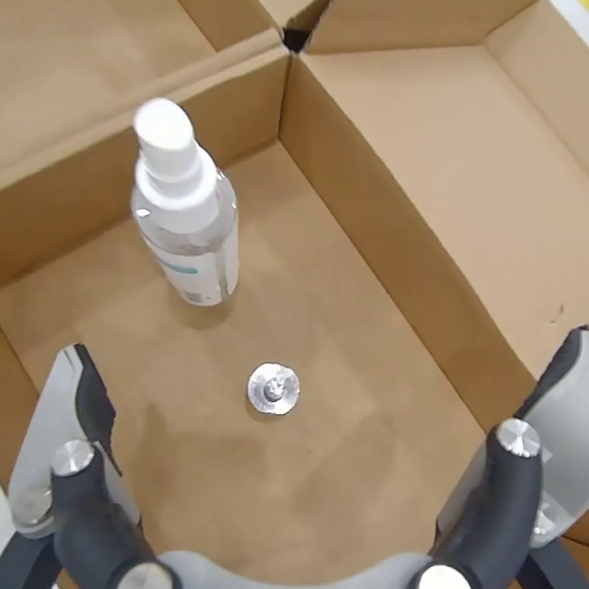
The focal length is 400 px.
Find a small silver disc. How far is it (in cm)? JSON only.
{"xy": [273, 390], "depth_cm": 23.3}
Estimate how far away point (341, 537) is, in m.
0.224
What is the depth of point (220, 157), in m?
0.249
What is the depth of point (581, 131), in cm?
30.6
